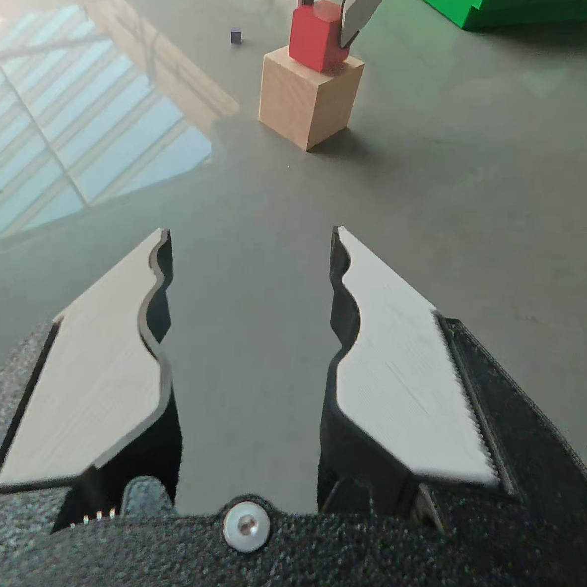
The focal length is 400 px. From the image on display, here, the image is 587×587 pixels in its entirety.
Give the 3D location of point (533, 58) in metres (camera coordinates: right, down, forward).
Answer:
(0.248, -0.249, 0.431)

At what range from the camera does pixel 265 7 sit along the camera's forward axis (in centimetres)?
43.0

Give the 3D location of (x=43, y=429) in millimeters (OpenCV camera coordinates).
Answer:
(-43, 23, 66)

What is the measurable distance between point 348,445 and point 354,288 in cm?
4.3

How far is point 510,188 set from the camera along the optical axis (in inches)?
11.85

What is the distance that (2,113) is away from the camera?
272mm

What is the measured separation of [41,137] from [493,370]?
0.310 m

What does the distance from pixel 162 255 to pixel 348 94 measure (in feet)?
0.754

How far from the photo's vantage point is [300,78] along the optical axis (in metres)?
0.258

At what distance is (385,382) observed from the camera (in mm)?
80

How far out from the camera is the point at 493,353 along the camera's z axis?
220 mm

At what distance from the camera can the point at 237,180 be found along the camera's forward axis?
26.6 centimetres

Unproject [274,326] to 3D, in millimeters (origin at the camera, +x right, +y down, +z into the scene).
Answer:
(-11, 16, 208)

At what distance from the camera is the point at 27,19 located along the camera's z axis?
35.2 centimetres

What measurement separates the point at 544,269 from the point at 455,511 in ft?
0.786

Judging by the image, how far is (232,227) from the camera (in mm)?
243
